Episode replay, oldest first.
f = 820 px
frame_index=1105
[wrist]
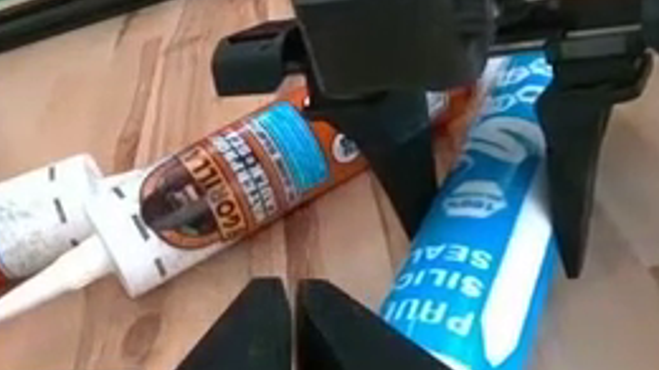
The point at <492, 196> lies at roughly 29 cm from the camera.
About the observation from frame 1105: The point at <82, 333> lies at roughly 37 cm from the camera.
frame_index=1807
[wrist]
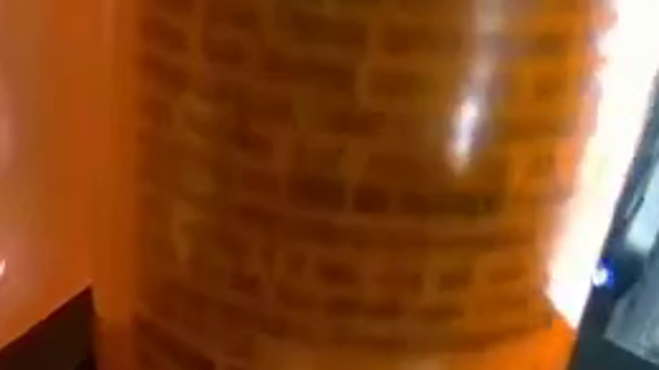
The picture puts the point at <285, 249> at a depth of 6 cm.
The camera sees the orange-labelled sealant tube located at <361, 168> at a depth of 6 cm.
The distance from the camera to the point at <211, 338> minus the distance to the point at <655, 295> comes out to -306 cm.
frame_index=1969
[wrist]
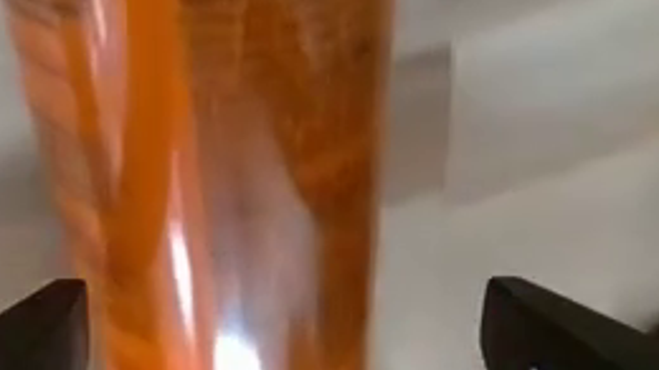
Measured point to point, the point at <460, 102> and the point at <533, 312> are 8 cm apart.
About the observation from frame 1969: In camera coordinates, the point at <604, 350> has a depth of 9 cm.
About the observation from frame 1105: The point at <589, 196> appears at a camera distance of 29 cm.
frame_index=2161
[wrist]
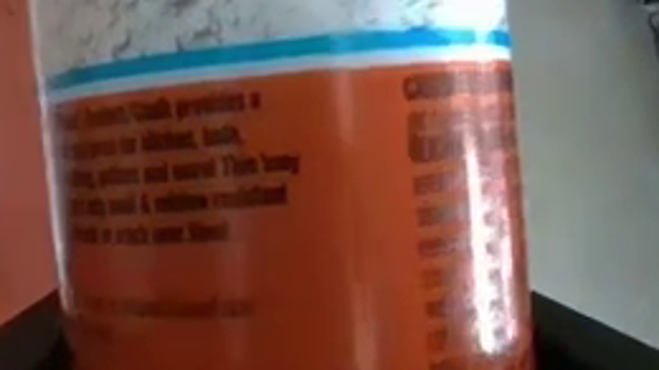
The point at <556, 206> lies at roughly 207 cm from the camera.
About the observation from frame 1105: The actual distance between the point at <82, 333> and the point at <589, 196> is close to 23 cm.
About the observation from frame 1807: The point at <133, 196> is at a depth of 6 cm.
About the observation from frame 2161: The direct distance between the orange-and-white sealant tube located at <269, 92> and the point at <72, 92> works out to 2 cm.
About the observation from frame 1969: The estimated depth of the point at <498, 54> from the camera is 17 cm.
